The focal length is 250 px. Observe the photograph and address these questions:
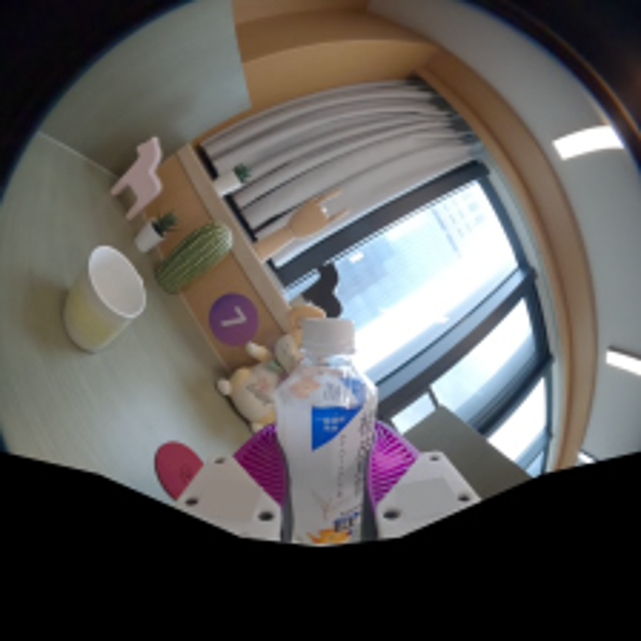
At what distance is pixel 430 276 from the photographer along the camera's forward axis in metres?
1.241

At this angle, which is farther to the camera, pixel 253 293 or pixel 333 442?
pixel 253 293

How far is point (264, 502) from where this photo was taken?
69 millimetres

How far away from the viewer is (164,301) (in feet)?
1.407

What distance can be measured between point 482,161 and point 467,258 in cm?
67.5

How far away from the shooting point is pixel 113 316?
170mm

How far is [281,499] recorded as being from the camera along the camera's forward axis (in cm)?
7.1

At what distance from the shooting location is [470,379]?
1.312 meters

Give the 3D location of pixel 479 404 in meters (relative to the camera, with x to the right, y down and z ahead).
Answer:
(1.066, 0.575, 1.367)

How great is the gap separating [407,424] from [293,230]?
1166 millimetres

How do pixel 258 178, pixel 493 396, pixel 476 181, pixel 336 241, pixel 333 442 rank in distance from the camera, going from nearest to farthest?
pixel 333 442 < pixel 258 178 < pixel 336 241 < pixel 476 181 < pixel 493 396

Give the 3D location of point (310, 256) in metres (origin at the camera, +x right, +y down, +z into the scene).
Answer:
(-0.044, -0.262, 1.012)

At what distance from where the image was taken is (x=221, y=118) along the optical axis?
0.461 metres

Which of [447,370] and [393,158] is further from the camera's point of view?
[447,370]

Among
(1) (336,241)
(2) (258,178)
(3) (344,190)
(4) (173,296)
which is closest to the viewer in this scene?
(4) (173,296)

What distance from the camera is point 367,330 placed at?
4.096ft

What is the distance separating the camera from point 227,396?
466mm

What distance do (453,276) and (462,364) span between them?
51.5 centimetres

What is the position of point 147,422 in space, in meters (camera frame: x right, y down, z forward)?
(-0.207, 0.122, 0.224)

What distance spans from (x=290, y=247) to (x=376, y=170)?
0.468m

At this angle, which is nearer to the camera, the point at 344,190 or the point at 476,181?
the point at 344,190

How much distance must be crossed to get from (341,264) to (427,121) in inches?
35.31

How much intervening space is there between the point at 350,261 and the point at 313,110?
2.407 feet
